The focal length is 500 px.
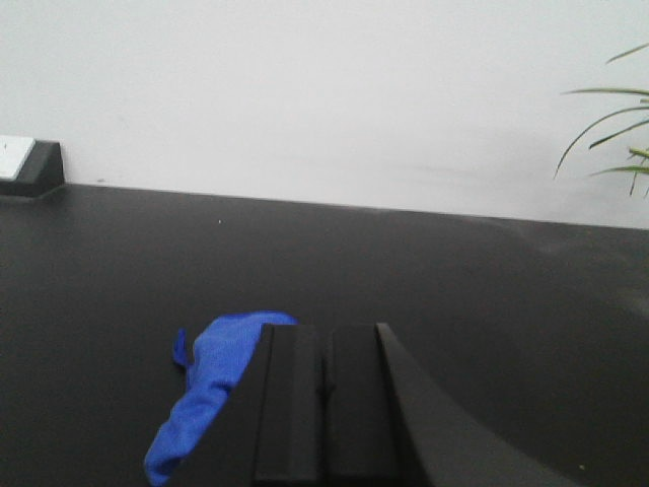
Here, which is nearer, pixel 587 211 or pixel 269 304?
pixel 269 304

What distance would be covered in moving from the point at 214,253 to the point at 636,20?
0.674 metres

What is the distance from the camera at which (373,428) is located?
0.281ft

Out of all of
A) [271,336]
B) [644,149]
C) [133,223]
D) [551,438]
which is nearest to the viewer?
[271,336]

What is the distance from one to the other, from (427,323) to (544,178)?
0.440 metres

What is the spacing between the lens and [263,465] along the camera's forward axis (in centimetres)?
7.3

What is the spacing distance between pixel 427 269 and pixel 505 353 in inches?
7.23

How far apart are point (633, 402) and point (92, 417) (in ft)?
1.375

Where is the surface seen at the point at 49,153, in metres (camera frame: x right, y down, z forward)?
(-0.428, -0.113, 0.791)

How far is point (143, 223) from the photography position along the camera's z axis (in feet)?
2.304

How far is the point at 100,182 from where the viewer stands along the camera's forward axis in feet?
2.735

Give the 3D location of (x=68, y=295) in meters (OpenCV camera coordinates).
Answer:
(-0.256, 0.070, 0.508)

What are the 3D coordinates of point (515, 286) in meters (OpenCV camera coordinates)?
(0.234, 0.074, 0.614)

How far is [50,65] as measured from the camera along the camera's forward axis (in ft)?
2.486

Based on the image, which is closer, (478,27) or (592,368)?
(592,368)

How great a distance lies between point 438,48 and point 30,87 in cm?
61.7

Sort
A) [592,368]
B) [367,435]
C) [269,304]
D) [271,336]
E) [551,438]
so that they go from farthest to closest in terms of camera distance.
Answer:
1. [269,304]
2. [592,368]
3. [551,438]
4. [271,336]
5. [367,435]

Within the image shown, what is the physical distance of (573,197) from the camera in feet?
2.748

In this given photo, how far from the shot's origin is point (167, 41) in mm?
740

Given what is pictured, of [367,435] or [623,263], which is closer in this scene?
[367,435]

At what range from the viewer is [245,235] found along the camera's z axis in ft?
2.272

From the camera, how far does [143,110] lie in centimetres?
78.2
